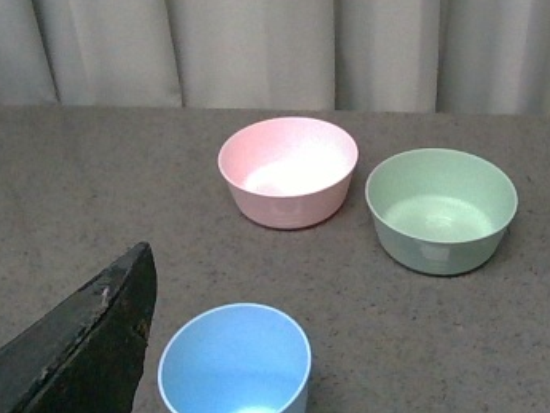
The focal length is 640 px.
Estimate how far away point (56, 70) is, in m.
0.713
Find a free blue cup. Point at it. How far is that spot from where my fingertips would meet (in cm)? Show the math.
Where the fingertips would meet: pixel (399, 260), depth ≈ 10.0 cm
Free blue cup: pixel (235, 388), depth ≈ 37.6 cm
Forward = object depth - fingertip depth = 37.6 - 10.0 = 27.6 cm
Right of the fingertips ≈ -7.6 cm
Down from the fingertips ≈ 13.9 cm
Total distance = √(forward² + right² + down²) = √(27.6² + (-7.6)² + 13.9²) = 31.8 cm
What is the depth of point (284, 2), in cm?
63.9
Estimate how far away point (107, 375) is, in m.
0.083
